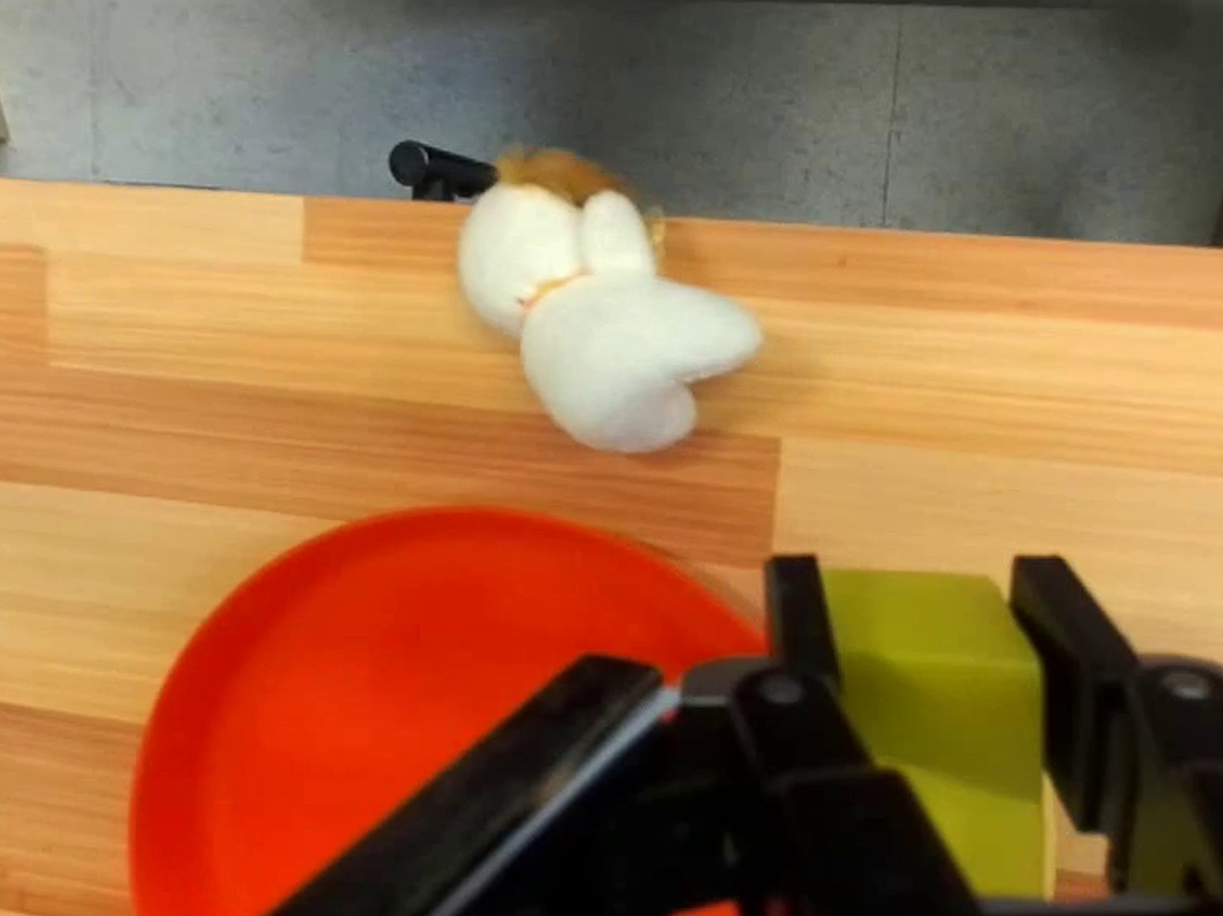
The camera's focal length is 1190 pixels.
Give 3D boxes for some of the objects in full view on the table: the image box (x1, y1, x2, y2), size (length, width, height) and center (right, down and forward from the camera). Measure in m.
1. white plush toy: [459, 152, 763, 452], [0.063, 0.040, 0.044], [-0.001, -0.033, 0.254] m

